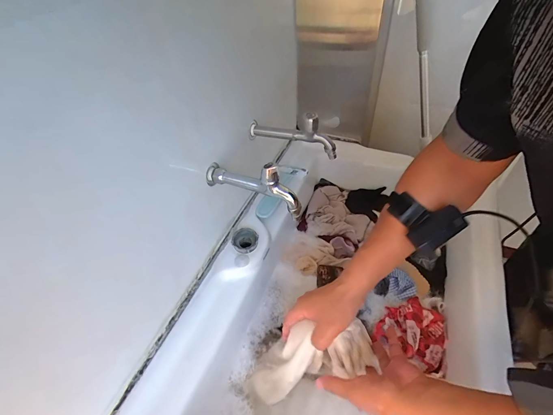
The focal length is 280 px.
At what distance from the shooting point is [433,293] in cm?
59.1

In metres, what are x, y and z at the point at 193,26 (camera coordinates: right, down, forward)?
(-0.136, -0.295, 0.464)

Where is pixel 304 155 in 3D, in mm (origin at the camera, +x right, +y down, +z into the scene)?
(78, -146, 800)

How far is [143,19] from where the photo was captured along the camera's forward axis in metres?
0.365

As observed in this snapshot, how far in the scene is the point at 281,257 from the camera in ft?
2.145

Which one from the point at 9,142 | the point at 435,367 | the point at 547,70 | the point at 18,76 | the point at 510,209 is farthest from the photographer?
the point at 510,209

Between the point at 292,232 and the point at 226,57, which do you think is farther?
the point at 292,232

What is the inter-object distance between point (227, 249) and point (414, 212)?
1.118 feet

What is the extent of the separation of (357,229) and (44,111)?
639mm

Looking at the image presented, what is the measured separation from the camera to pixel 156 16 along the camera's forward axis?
37.4cm

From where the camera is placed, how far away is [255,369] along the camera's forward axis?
1.738ft

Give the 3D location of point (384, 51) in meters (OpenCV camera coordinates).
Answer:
(0.310, -0.448, 0.817)

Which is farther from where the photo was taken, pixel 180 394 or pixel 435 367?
pixel 435 367

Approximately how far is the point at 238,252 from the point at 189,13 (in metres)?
0.402

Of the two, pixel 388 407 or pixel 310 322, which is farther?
pixel 310 322

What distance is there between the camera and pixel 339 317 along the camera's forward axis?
1.253 ft

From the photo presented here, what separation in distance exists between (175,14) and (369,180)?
0.590 meters

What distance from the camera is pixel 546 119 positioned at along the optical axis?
0.244m

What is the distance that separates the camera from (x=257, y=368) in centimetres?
53.3

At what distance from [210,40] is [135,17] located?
0.203 meters

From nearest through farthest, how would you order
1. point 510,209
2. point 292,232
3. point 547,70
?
point 547,70 → point 510,209 → point 292,232

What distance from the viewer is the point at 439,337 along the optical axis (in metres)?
0.519

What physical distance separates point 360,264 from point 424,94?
0.621 meters
